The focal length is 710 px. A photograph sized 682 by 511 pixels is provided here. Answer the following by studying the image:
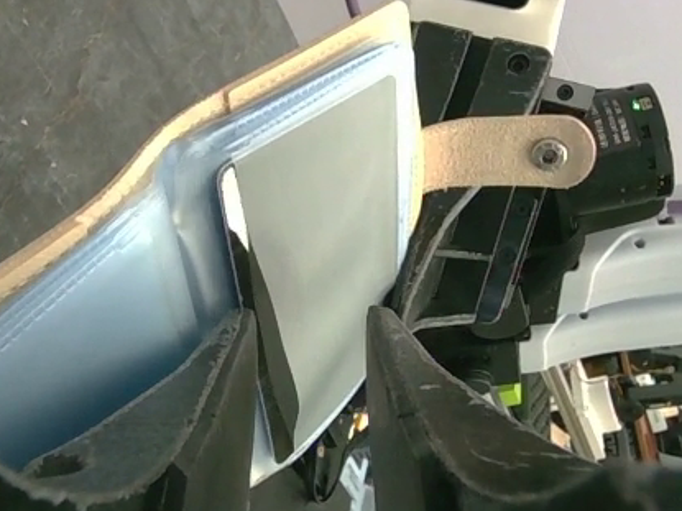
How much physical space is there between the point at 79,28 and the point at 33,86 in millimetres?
61

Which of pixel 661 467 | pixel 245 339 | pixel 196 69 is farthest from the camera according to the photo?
pixel 196 69

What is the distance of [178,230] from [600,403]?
1407 mm

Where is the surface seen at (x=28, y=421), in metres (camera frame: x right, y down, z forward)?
(-0.048, 0.026, 0.109)

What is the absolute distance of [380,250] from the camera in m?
0.185

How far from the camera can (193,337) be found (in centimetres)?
13.7

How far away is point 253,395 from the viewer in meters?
0.137

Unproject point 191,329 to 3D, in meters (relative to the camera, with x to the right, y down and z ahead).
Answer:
(-0.029, 0.014, 0.136)

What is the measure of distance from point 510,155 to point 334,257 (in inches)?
2.50

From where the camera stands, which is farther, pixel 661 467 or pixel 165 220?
pixel 165 220

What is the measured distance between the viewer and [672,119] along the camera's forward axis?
2.265ft

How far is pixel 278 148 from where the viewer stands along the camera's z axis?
0.463 feet

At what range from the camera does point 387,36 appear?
0.517 ft

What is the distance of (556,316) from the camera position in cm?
42.5

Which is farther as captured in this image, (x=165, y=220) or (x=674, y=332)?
(x=674, y=332)

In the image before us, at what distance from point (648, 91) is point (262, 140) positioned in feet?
0.819

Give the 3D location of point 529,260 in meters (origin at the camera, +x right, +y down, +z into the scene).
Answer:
(0.100, 0.002, 0.380)

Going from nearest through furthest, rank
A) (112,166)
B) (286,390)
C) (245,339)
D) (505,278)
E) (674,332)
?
(245,339) < (286,390) < (505,278) < (112,166) < (674,332)

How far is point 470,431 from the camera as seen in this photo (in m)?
0.084

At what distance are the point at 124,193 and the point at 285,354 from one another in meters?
0.061

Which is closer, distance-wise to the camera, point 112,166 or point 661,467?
point 661,467

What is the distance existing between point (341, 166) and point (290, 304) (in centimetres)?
3.3

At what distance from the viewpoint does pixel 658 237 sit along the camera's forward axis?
0.392 meters
